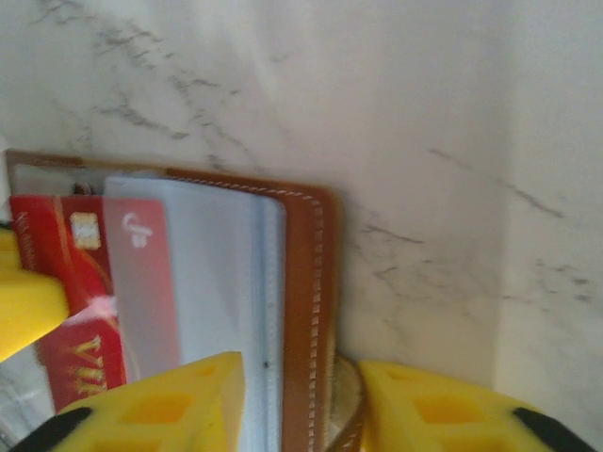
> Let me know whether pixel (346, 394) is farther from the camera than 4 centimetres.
yep
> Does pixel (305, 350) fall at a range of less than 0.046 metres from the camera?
nope
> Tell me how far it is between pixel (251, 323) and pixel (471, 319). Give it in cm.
5.0 centimetres
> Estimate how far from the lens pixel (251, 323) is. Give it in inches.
3.6 inches
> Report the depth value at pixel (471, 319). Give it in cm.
7.4 centimetres
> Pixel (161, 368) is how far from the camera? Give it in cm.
11.6 centimetres
